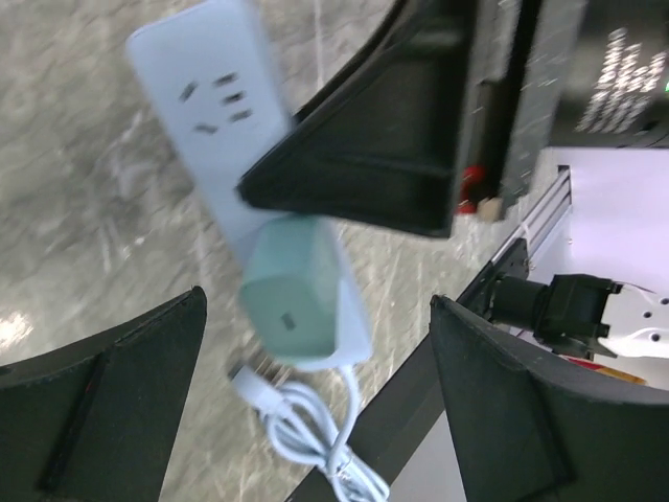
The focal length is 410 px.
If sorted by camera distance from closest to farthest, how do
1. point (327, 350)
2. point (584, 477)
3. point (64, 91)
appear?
point (584, 477) → point (327, 350) → point (64, 91)

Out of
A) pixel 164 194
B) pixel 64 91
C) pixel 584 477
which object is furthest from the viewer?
pixel 164 194

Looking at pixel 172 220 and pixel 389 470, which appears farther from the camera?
pixel 389 470

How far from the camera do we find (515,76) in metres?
0.115

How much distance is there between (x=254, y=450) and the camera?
0.312 metres

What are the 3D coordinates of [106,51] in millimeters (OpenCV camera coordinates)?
(-114, -101, 203)

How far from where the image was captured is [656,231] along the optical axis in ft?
2.084

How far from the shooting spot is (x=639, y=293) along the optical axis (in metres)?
0.398

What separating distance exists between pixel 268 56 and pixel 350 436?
1.143ft

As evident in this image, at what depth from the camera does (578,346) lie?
43.0 centimetres

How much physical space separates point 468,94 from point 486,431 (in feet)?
0.300

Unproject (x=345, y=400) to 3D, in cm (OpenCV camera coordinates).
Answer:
(1.1, 13.5, 37.6)

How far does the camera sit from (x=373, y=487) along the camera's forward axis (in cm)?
36.6

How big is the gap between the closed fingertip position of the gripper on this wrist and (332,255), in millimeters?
24

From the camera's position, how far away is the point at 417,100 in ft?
0.426

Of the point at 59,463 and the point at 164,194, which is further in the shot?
the point at 164,194

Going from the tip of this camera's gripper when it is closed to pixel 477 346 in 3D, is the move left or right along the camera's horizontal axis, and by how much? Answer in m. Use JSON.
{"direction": "right", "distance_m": 0.042}

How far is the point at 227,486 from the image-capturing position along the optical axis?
300 mm

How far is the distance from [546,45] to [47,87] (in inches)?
8.19

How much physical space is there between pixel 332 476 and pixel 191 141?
299 millimetres

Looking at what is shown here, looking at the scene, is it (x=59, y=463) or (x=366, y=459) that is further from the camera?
(x=366, y=459)

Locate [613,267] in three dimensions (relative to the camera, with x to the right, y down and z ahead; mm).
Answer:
(498, 24, 720)

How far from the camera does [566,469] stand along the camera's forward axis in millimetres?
64

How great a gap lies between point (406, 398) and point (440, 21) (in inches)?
15.62

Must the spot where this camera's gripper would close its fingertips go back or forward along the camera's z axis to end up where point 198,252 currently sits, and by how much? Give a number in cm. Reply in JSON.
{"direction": "forward", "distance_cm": 10.5}

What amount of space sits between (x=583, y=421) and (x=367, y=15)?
0.333 meters

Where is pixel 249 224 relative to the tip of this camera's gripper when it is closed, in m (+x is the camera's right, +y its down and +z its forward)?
(-0.029, -0.030, 0.021)
